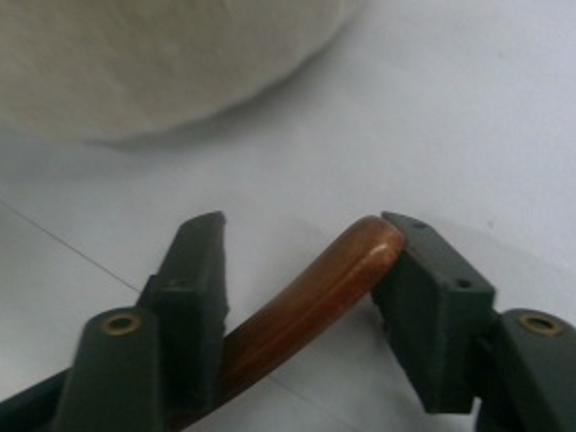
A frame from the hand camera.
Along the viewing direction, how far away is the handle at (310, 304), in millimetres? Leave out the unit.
82
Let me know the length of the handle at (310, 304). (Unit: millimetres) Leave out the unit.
43
